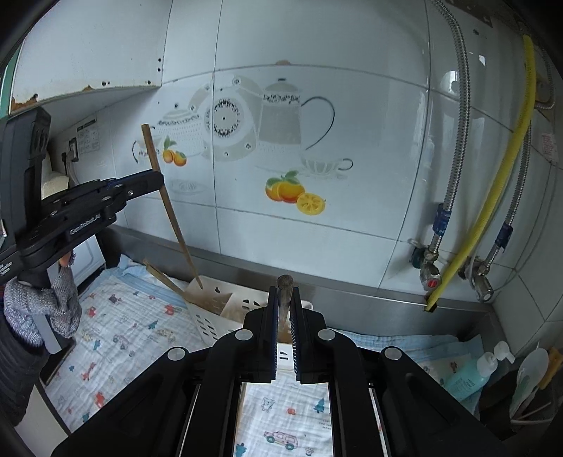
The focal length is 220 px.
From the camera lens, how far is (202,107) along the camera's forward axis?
30.0 centimetres

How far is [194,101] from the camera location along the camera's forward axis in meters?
0.296

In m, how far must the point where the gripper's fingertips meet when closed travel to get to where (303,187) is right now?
0.234

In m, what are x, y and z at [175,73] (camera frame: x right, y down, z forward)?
(-0.192, -0.303, 0.272)

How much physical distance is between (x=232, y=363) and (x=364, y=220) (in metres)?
0.314

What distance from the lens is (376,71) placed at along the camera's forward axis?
209mm

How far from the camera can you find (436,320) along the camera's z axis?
1.145 ft

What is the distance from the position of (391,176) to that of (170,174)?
404mm

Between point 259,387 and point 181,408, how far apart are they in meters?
0.336

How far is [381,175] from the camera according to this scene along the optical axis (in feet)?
0.932

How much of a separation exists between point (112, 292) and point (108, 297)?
0.83 inches

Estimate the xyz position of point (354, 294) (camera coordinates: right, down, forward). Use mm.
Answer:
(134, 101, 372)

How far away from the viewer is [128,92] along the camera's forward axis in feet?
0.856

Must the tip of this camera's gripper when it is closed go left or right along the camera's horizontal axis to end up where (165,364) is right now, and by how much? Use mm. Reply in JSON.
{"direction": "left", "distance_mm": 39}

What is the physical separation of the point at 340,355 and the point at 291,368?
0.340m

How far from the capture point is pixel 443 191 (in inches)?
10.24

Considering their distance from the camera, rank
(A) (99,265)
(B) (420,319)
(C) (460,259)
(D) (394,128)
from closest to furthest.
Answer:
(D) (394,128), (C) (460,259), (B) (420,319), (A) (99,265)

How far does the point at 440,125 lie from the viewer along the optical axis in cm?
21.5

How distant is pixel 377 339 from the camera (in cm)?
40.1

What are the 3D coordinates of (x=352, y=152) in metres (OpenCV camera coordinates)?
(0.103, -0.125, 0.281)

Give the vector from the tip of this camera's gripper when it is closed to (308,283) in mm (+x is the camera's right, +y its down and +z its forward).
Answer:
(50, 45, 265)

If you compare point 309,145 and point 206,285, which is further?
point 206,285

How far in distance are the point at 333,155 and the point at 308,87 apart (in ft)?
0.357

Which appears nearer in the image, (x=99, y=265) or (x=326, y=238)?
(x=326, y=238)

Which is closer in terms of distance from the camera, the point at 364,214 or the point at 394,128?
the point at 394,128

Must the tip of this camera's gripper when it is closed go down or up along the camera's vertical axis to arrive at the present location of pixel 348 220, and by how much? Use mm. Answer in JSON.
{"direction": "up", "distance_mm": 66}

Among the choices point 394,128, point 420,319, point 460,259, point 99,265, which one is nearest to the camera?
point 394,128
